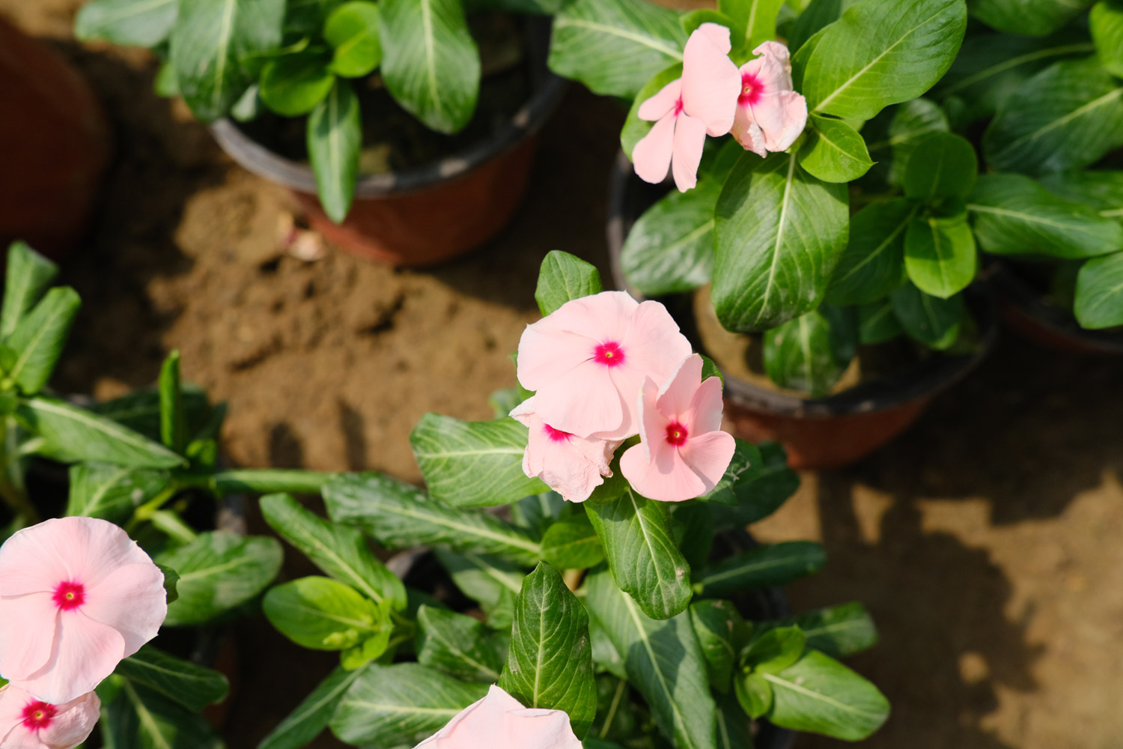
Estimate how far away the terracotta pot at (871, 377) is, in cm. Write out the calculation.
Opposite edges: (609, 194), (994, 343)
Real size ≈ 14.9 cm
Size in the image = √((994 − 609)² + (343 − 194)²) = 413 px
Focal length ≈ 2020 px
Distance from the camera = focal length × real size / size in the image = 2020 × 14.9 / 413 = 72.9 cm
